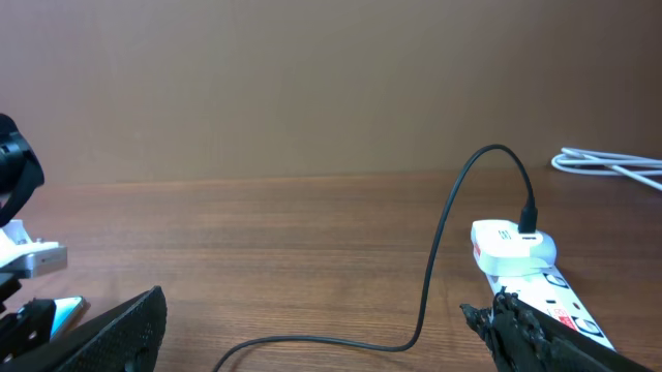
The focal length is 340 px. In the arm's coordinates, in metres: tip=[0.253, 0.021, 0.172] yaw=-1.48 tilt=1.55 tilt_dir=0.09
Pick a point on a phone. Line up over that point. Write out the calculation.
Phone: pixel (69, 306)
Spot straight below the gripper: below the picture
Offset right in the picture ≈ -0.287 m
Offset up in the picture ≈ 0.188 m
Picture right, in the arm's axes = (cos(yaw), sin(yaw)) = (cos(-1.48), sin(-1.48)) = (0.091, -0.996)
Picture up, in the arm's axes = (-sin(yaw), cos(yaw)) = (0.996, 0.091)
Move = offset right * picture right + offset up * picture up = -0.287 * (0.091, -0.996) + 0.188 * (0.996, 0.091) = (0.161, 0.303) m
Goal = tip + move = (0.253, 0.021) + (0.161, 0.303) = (0.414, 0.324) m
Length of the move = sqrt(0.161^2 + 0.303^2) = 0.343 m
Lined up already (within 0.02 m)? 0.343 >= 0.02, so no
